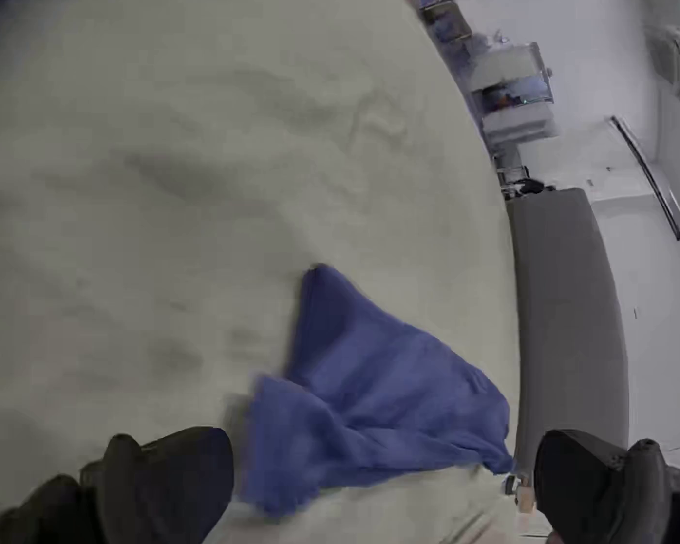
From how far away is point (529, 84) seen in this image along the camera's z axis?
4853 millimetres

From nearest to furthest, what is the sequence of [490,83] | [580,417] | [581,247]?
[580,417], [581,247], [490,83]

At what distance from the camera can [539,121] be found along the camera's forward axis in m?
4.613

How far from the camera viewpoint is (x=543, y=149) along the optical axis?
5.844 meters

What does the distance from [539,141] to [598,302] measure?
751.1 centimetres

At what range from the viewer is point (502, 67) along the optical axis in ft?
15.312

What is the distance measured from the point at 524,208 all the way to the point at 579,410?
1.132 metres

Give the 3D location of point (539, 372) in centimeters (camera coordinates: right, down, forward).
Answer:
(83.9, 42.2, 90.9)

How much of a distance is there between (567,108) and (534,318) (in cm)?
747.1

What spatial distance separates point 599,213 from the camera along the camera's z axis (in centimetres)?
536.5

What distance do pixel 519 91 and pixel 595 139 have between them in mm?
2552

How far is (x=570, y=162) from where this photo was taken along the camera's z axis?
5.740 m

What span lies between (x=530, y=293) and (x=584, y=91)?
24.304 feet

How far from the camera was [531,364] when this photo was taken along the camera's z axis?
0.950m

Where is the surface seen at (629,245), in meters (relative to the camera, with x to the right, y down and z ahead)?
(7.498, -0.981, 4.499)

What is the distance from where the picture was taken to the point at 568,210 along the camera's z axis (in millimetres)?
1119

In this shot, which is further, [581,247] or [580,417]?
[581,247]

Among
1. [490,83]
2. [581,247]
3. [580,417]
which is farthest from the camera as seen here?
[490,83]

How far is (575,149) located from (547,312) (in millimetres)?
7954

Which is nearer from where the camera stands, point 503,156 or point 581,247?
point 581,247

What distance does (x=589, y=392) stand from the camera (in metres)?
0.714

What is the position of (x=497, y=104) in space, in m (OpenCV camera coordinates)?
(3.961, -4.685, 5.780)

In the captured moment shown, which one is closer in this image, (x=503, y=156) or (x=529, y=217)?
(x=529, y=217)
